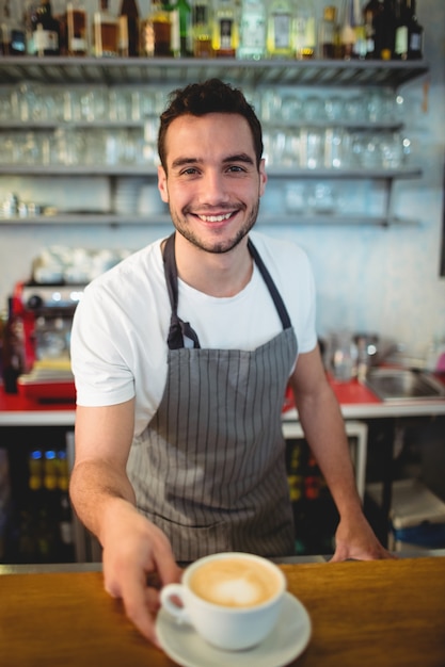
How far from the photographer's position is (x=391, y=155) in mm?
2725

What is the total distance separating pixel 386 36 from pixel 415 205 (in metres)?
0.83

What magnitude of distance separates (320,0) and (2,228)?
6.17 feet

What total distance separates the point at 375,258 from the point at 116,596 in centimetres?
258

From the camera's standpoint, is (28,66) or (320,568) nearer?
(320,568)

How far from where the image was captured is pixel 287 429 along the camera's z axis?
240 cm

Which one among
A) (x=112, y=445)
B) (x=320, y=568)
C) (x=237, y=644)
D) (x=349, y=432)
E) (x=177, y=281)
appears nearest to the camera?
(x=237, y=644)

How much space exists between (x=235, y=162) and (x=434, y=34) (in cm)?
211

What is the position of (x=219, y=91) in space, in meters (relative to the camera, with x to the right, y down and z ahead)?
(-0.01, -0.54, 1.34)

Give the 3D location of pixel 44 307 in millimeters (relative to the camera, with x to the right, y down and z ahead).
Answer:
(-744, -109, 2502)

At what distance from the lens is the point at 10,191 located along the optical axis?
296cm

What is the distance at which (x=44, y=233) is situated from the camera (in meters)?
2.98

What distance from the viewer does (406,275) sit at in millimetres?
3148

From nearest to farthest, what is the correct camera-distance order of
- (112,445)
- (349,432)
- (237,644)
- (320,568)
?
(237,644) → (320,568) → (112,445) → (349,432)

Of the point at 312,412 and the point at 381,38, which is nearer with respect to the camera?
the point at 312,412

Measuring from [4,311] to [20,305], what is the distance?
35cm

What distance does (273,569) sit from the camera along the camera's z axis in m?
0.72

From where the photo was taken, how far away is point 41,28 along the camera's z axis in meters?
2.50

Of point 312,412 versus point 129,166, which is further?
point 129,166

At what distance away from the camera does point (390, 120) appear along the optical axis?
8.87 feet

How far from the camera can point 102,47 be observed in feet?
8.25

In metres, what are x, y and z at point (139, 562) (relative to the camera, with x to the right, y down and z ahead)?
(-0.11, 0.30, 0.78)

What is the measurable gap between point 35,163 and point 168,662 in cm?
236
